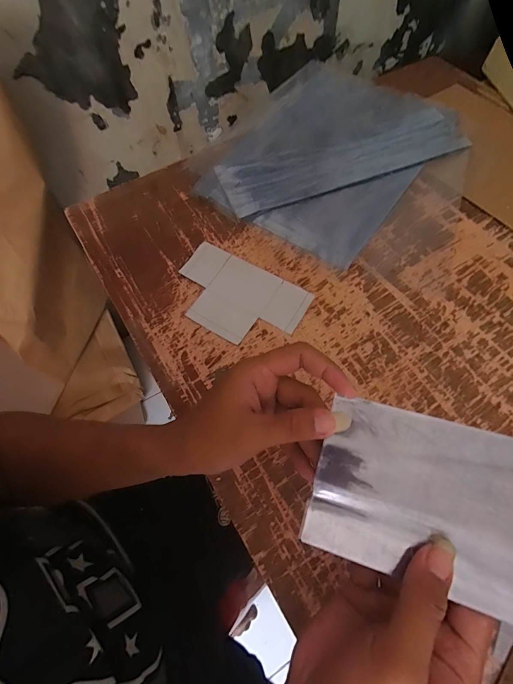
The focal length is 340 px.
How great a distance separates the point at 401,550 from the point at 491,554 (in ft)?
0.171

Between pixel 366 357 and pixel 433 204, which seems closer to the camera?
pixel 366 357

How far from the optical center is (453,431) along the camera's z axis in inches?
8.92

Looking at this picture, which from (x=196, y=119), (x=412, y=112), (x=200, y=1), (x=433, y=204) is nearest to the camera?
(x=433, y=204)

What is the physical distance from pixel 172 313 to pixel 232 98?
0.768 metres

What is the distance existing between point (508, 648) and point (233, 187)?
56.9cm

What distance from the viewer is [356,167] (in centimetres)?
50.9

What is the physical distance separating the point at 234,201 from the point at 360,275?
21.0 centimetres

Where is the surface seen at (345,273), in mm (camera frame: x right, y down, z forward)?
(116, -90, 437)

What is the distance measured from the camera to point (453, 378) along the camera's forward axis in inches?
14.58

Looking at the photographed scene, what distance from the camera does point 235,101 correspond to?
89.4 centimetres

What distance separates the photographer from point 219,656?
0.503 m

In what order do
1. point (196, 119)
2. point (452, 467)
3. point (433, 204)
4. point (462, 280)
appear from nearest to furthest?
point (452, 467) < point (462, 280) < point (433, 204) < point (196, 119)

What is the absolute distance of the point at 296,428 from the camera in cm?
23.9

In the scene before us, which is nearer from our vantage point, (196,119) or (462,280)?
(462,280)

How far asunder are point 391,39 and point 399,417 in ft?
4.193

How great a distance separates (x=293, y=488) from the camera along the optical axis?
322mm

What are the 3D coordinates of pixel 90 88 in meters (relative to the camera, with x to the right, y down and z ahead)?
(-0.354, -0.540, 0.714)

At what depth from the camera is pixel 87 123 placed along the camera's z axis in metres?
0.764

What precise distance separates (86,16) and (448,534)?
3.100ft

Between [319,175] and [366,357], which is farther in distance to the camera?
[319,175]

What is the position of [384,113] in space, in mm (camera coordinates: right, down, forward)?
(211, -376, 553)

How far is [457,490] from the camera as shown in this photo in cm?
21.8
